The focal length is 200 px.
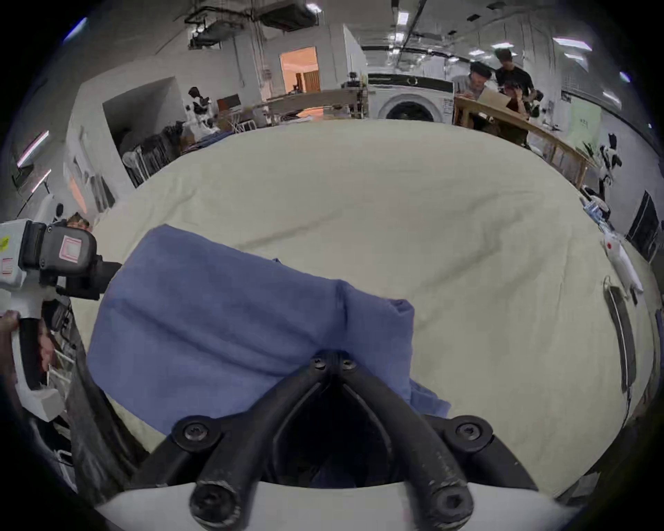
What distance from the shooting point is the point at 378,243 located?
0.553 feet

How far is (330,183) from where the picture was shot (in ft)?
0.817

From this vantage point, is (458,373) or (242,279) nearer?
(458,373)

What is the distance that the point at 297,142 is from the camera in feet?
1.471

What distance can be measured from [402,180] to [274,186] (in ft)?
0.595

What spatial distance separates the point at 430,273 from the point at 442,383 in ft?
0.272

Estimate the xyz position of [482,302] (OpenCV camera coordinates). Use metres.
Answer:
(0.115, 0.028, 0.120)

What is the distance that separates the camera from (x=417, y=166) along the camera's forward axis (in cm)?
27.4

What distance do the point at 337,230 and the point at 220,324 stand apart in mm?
134

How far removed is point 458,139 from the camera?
442 millimetres

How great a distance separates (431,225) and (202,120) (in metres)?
4.159

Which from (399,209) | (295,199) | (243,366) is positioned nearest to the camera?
(243,366)

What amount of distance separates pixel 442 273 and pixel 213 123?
428.2cm

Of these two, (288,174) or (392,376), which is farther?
(288,174)

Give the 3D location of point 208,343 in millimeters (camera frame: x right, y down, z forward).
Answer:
(-106, 67, 138)

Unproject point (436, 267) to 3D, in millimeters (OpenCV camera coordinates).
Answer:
(86, 2, 146)

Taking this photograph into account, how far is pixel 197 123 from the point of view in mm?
2354

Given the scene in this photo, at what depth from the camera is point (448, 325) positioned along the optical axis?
11.5 cm

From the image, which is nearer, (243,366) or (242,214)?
(243,366)

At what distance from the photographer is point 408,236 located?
0.171 m

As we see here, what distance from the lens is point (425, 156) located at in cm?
30.8

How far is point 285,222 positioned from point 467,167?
0.335 metres

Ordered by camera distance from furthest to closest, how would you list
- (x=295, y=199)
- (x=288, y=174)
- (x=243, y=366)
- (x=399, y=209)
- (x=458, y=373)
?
(x=288, y=174) → (x=295, y=199) → (x=399, y=209) → (x=243, y=366) → (x=458, y=373)
